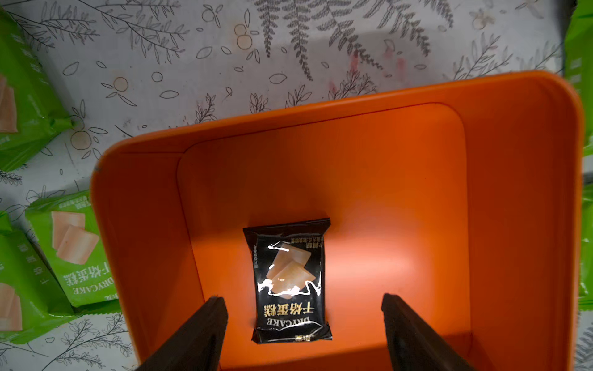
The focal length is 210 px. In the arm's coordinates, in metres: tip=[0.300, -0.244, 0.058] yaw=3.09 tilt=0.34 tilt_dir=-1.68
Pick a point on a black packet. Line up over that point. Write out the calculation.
Black packet: at (285, 246)
Where the gripper would land: (298, 267)
Gap right in the image ≈ -0.008 m
Gap up in the image ≈ 0.013 m
Image right, in the arm's axes = (cos(yaw), sin(yaw)) = (cos(3.09), sin(3.09)) = (-0.999, 0.052)
Image up, in the arm's axes = (-sin(yaw), cos(yaw)) = (-0.052, -0.999)
Move = gap right · image right + gap up · image up = -0.008 · (-0.999, 0.052) + 0.013 · (-0.052, -0.999) = (0.007, -0.013) m
Target = tip + move = (0.300, -0.244) + (0.007, -0.013) = (0.307, -0.257) m
Distance to move = √(0.007² + (-0.013)²) = 0.015 m
Lined up before moving (within 0.02 m)? 0.015 < 0.02, so yes
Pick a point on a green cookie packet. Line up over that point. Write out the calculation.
Green cookie packet: at (62, 220)
Where the gripper would land: (298, 267)
Gap right in the image ≈ -0.140 m
Gap up in the image ≈ 0.029 m
Image right, in the arm's axes = (cos(yaw), sin(yaw)) = (cos(3.09), sin(3.09)) = (-0.999, 0.052)
Image up, in the arm's axes = (-sin(yaw), cos(yaw)) = (-0.052, -0.999)
Move = gap right · image right + gap up · image up = -0.140 · (-0.999, 0.052) + 0.029 · (-0.052, -0.999) = (0.138, -0.036) m
Target = tip + move = (0.300, -0.244) + (0.138, -0.036) = (0.438, -0.280) m
Distance to move = √(0.138² + (-0.036)²) = 0.143 m
Lined up before moving (within 0.02 m)? 0.143 ≥ 0.02, so no
